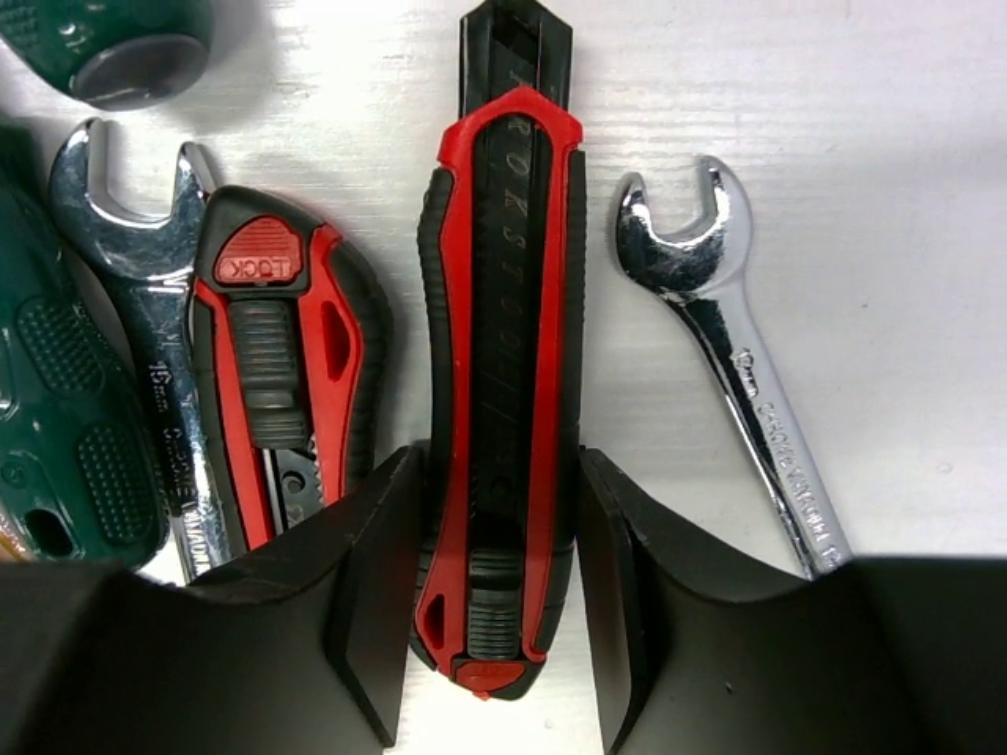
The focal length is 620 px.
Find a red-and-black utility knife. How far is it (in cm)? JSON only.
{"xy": [501, 224], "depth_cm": 11.8}
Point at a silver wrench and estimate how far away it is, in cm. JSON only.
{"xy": [694, 266], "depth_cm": 13.2}
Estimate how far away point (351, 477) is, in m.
0.130
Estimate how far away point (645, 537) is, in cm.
8.6
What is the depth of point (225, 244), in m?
0.117
